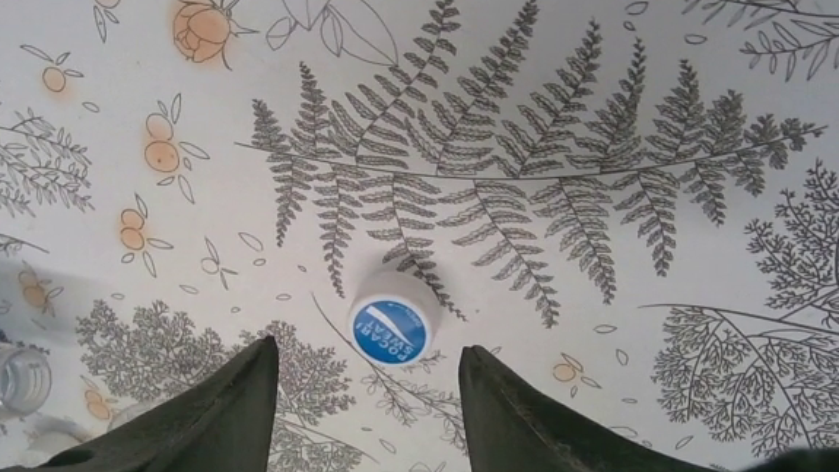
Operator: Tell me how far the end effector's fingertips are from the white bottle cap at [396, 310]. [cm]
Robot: roughly 3.9 centimetres
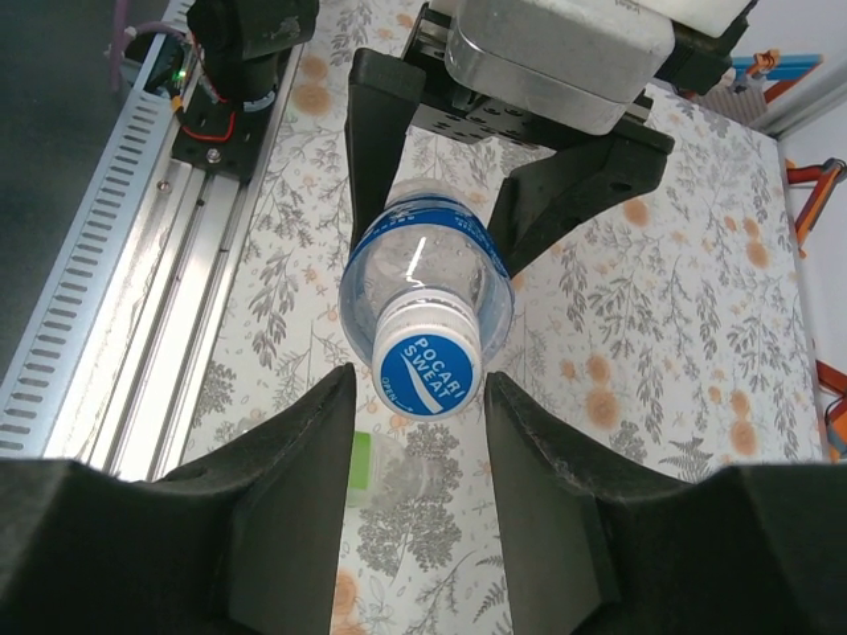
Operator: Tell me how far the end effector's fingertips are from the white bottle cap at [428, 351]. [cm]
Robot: roughly 1.8 centimetres
